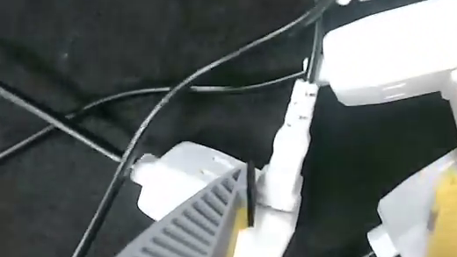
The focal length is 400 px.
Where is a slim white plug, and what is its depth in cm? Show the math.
Pixel: (290, 147)
Edges: (276, 208), (304, 81)
Apparent span = sqrt((304 - 276)**2 + (208 - 81)**2) = 130 px
Physical span ~ 3.9 cm
Distance = focal length * physical span / apparent span = 400 * 3.9 / 130 = 12.0 cm
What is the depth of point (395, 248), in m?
0.13
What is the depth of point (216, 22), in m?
0.14
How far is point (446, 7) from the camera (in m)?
0.11
